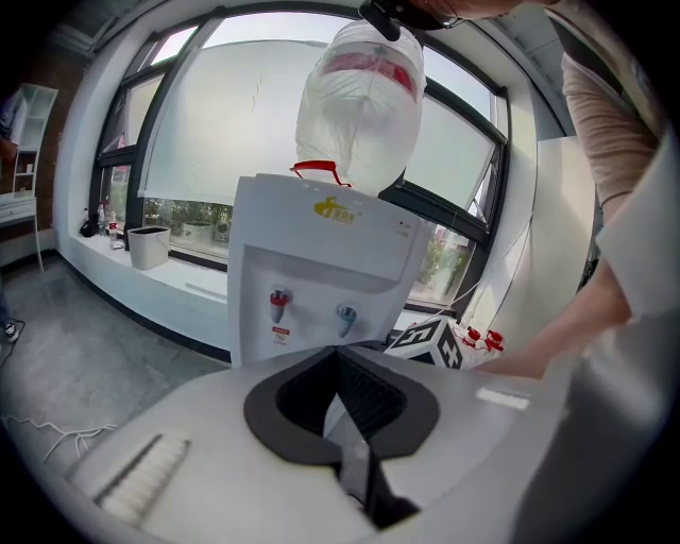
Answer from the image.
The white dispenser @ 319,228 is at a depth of 8.5in.
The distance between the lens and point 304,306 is 10.4in.
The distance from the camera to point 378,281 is 9.9in.
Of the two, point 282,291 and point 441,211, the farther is point 441,211.
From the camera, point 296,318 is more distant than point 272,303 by 1.4in.
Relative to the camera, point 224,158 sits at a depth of 28.1in.
